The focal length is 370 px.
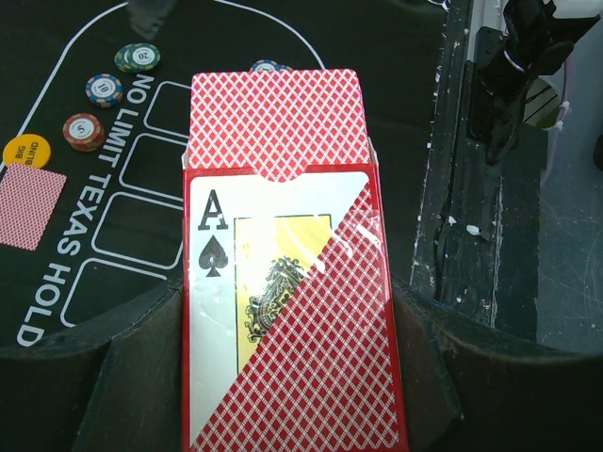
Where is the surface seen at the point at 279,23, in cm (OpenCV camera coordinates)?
(-2.1, -28.9, 51.5)

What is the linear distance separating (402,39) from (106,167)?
441 millimetres

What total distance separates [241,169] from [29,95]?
0.453 meters

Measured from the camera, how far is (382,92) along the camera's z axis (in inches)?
19.63

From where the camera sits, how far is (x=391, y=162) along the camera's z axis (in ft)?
1.533

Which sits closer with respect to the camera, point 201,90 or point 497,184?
point 201,90

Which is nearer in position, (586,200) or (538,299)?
(538,299)

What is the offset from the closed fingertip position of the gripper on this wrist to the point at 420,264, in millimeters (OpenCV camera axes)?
(151, 23, 286)

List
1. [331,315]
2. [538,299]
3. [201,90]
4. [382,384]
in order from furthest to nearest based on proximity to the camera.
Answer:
1. [538,299]
2. [201,90]
3. [331,315]
4. [382,384]

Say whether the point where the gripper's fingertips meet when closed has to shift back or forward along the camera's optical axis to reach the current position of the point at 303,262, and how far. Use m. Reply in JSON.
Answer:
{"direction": "back", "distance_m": 0.036}

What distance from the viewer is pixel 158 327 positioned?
0.293ft

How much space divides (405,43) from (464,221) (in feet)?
0.902

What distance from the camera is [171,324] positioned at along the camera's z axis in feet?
0.325

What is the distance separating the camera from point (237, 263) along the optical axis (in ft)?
0.370

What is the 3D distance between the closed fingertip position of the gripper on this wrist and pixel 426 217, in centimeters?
34.7

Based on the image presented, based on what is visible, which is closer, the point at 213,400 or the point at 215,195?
the point at 213,400

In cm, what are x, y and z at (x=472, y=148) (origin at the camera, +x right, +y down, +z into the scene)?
(23.9, -10.8, 49.2)

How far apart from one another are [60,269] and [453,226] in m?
0.448

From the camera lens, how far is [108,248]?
1.288 ft

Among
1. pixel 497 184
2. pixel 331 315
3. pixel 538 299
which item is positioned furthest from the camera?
pixel 497 184

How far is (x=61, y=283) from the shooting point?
0.376m

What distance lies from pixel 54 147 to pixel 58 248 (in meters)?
0.122

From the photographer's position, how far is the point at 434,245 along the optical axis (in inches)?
17.53

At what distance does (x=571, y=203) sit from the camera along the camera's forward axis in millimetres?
482

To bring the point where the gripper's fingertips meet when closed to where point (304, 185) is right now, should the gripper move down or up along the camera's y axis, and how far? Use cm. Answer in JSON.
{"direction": "up", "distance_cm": 3.2}

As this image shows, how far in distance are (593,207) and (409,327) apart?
0.537m

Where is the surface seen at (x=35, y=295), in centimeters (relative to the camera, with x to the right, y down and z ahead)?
(-26.3, 6.7, 37.0)
